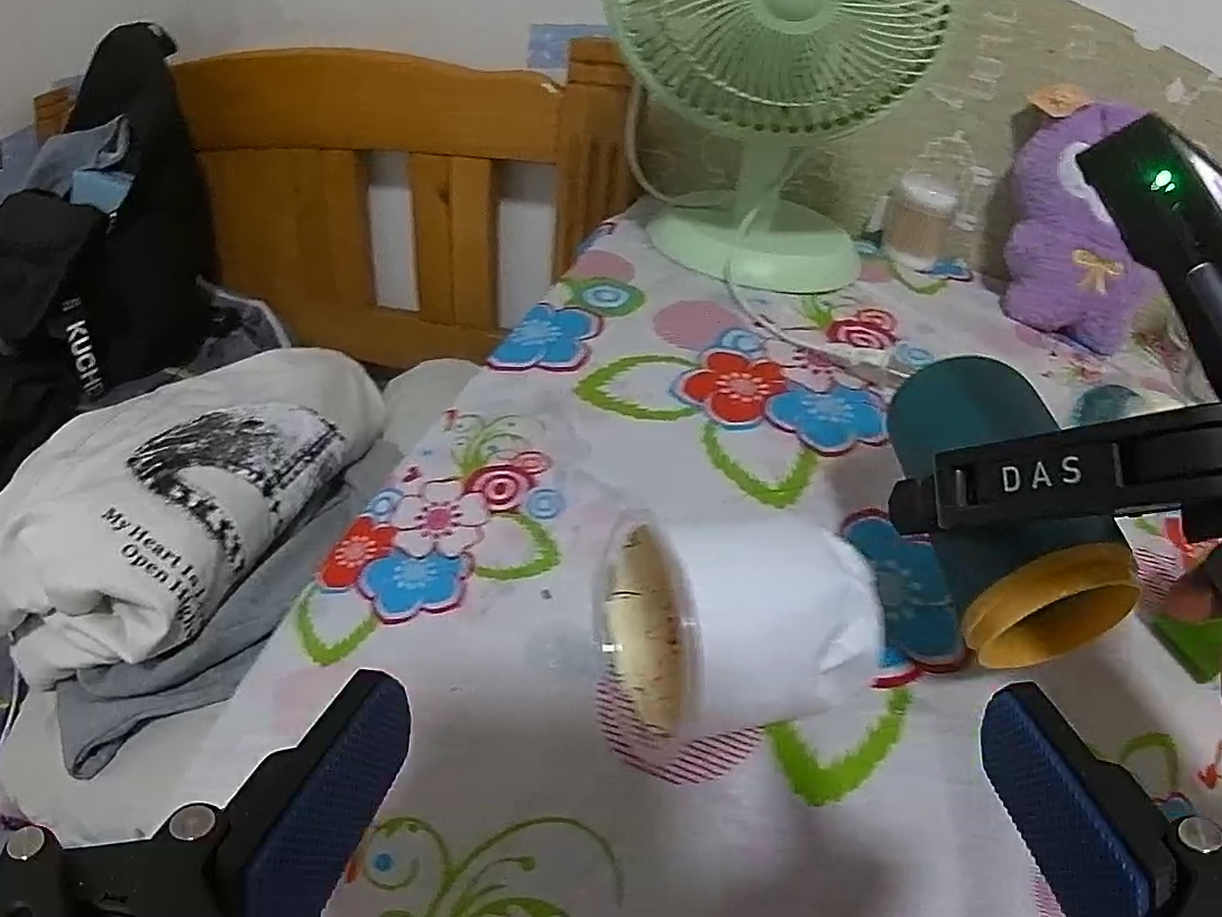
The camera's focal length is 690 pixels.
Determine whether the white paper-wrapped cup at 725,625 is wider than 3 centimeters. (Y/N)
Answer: Y.
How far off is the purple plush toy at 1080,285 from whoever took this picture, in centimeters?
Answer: Roughly 48.1 centimeters.
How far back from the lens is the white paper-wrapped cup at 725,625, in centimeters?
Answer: Roughly 17.7 centimeters.
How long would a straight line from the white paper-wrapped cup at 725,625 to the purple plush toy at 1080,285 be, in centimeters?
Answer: Roughly 47.4 centimeters.
